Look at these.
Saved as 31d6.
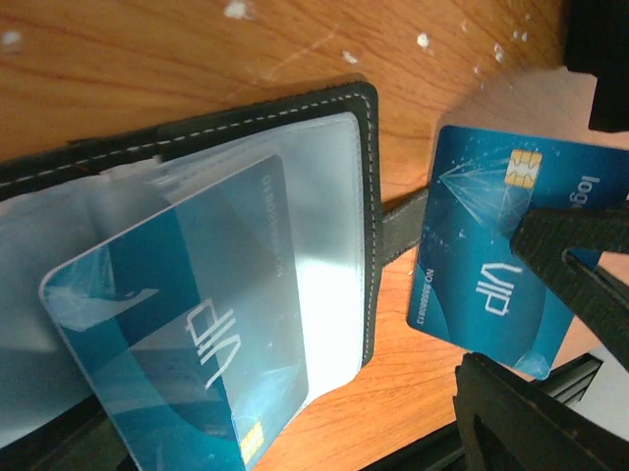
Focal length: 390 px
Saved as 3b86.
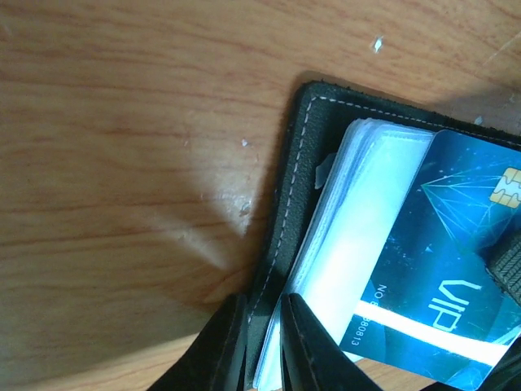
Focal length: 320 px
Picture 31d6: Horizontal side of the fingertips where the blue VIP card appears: left
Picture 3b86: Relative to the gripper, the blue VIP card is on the right.
